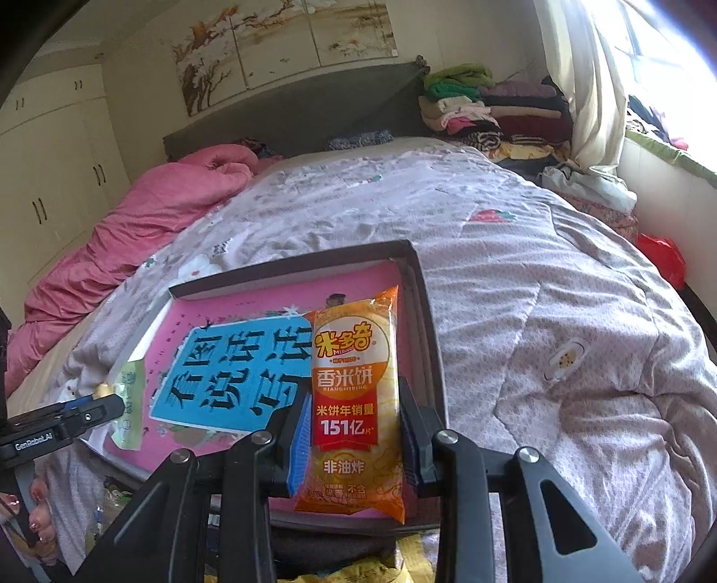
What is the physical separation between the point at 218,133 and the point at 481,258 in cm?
228.2

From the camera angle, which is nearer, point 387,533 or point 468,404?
point 387,533

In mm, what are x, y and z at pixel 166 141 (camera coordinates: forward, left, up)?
(1619, 1654, 1498)

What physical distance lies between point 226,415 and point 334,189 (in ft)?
1.846

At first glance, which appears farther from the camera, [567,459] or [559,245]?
[559,245]

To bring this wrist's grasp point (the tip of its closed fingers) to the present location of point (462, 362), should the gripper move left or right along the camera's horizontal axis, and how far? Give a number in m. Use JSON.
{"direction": "right", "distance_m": 0.067}

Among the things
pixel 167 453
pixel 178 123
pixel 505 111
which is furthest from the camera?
pixel 178 123

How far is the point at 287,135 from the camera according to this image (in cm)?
164.0

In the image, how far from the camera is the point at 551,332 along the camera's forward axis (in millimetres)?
147

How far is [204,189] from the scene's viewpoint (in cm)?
69.5

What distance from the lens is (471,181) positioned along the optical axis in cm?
49.9

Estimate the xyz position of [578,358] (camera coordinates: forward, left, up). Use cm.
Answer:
(13.6, -14.8, -3.0)

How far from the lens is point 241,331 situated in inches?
9.50

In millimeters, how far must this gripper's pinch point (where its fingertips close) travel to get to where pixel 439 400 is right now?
40

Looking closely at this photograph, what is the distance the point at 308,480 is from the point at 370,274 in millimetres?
194

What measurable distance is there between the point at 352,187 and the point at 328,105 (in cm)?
150.3

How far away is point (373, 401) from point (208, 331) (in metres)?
0.225

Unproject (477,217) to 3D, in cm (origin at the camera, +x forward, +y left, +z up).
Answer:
(33.8, -17.0, 13.3)

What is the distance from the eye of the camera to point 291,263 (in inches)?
10.69

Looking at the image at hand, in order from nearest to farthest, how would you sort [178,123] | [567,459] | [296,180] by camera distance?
[567,459]
[296,180]
[178,123]

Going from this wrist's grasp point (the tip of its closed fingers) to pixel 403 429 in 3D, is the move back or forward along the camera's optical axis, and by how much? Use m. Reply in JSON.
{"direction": "back", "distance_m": 0.043}

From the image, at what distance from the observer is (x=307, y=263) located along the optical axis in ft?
0.883

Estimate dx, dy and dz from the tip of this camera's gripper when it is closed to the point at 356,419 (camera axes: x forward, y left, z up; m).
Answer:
(-0.035, 0.001, -0.002)

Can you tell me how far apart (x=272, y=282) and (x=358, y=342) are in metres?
0.200

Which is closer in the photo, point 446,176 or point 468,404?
point 468,404

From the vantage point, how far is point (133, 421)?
0.469 ft

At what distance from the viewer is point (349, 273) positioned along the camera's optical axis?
0.264 meters
